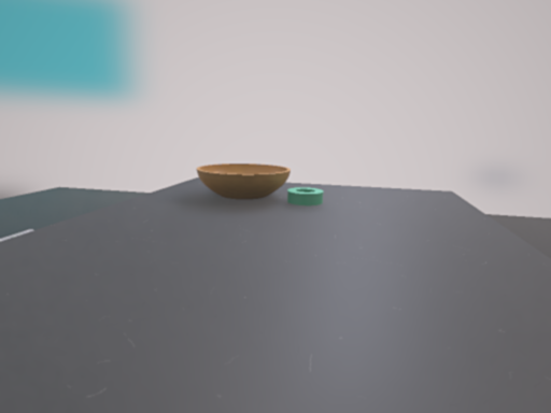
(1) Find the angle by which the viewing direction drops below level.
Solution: 12°.
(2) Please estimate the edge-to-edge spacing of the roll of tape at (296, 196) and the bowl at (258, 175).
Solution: 15 mm.
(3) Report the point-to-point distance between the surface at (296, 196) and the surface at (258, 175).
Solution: 67 mm.
